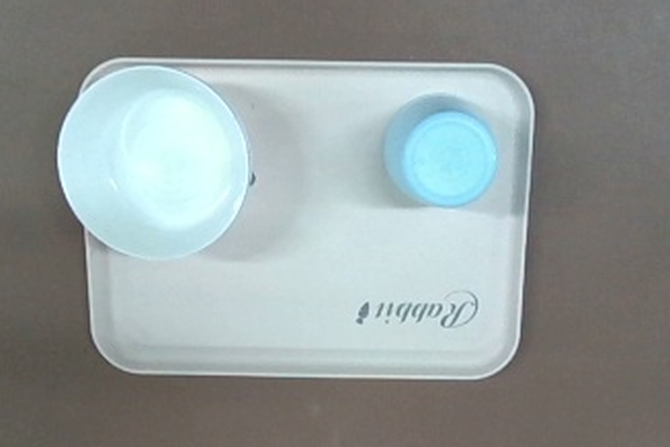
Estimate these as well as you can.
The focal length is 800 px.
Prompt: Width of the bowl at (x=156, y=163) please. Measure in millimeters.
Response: 118 millimeters

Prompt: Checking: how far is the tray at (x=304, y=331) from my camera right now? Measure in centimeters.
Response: 57.5 centimeters

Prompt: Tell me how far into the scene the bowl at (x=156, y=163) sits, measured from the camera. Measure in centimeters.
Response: 53.4 centimeters

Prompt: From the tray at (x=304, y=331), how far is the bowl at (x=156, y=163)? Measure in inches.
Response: 6.1 inches

